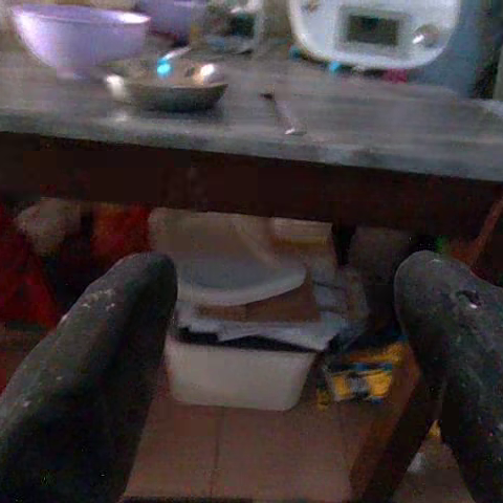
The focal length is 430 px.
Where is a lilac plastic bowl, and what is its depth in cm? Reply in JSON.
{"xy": [74, 39], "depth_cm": 41.7}
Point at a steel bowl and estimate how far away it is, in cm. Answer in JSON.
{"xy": [128, 83], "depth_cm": 37.3}
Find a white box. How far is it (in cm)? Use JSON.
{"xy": [263, 379], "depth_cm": 86.6}
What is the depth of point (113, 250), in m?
0.932
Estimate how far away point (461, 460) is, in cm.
7.1
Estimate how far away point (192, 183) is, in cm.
40.5
